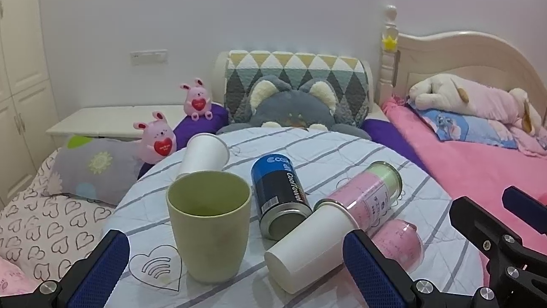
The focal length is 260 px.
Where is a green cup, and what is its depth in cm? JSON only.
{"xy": [208, 204], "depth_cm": 27.3}
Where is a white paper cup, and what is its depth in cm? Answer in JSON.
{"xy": [311, 249], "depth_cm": 22.9}
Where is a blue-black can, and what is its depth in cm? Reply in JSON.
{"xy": [283, 207], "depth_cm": 28.5}
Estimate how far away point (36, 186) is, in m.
1.107
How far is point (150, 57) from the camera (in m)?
1.376
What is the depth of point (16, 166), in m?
1.354
